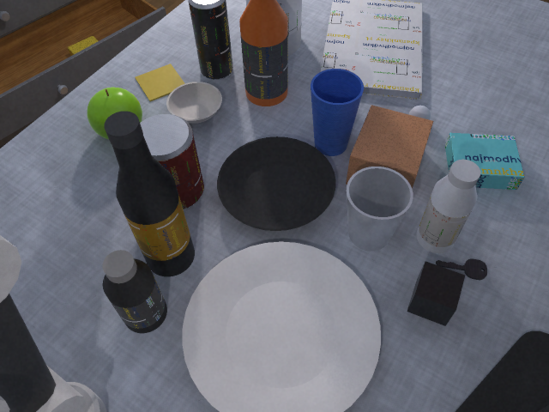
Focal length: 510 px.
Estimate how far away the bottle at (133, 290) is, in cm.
48.9
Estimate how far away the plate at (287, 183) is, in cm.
66.7
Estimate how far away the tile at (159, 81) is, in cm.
80.3
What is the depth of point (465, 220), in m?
0.58
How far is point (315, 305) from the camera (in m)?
0.59
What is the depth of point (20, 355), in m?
0.36
